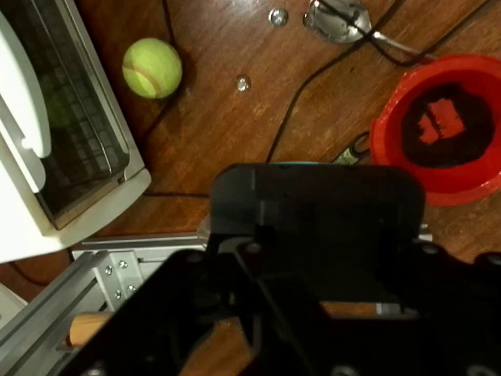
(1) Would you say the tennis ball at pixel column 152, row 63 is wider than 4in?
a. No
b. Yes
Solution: a.
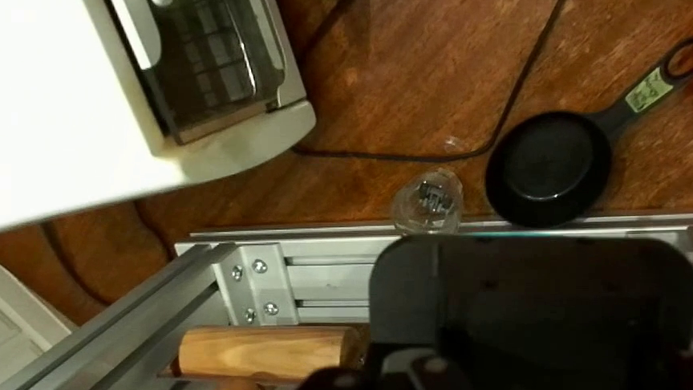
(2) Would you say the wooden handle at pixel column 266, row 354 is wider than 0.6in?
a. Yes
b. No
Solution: a.
